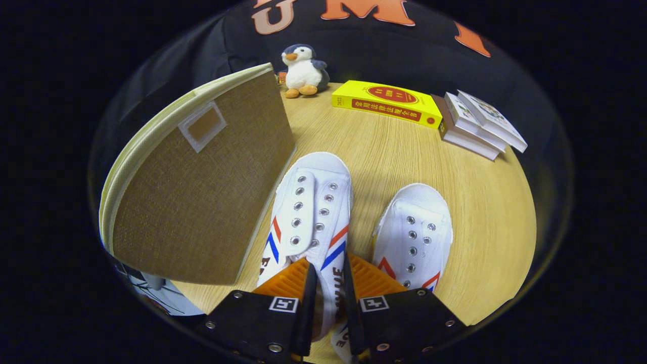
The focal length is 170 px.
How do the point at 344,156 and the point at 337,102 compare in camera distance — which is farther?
the point at 337,102

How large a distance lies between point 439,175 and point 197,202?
31.0 cm

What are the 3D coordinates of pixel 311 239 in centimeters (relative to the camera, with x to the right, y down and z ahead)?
(-1.4, 4.7, 12.6)

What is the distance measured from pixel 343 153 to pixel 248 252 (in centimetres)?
22.1

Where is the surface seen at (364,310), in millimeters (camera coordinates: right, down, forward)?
(17, 66, 56)

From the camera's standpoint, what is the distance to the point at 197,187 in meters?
0.099

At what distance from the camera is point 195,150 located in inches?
3.56

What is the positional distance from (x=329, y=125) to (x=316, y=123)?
0.026 m

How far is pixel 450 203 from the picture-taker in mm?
193

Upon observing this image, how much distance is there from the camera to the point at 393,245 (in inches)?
4.77

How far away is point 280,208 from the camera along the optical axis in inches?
5.86

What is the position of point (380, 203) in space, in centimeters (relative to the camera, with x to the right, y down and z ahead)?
(6.5, 2.2, 20.3)

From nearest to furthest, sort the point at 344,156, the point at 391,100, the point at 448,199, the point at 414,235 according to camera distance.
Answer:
the point at 414,235 < the point at 448,199 < the point at 344,156 < the point at 391,100

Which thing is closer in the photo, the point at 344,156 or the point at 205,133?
the point at 205,133

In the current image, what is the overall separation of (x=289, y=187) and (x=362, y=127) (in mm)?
228

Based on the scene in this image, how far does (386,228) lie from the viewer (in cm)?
13.5

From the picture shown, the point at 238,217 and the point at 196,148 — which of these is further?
the point at 238,217

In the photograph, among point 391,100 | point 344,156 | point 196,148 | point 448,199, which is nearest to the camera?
point 196,148

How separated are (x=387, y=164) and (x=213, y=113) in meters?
0.237

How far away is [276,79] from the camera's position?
6.47 inches

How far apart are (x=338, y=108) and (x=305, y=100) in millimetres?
118

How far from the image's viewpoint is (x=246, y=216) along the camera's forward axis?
6.79 inches

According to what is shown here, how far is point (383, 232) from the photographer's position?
5.28 inches
